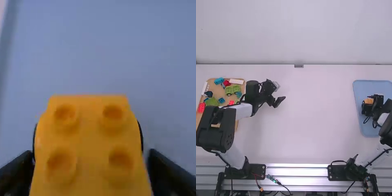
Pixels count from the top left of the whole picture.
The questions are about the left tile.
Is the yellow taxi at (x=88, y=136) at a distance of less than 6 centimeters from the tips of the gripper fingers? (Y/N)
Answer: Y
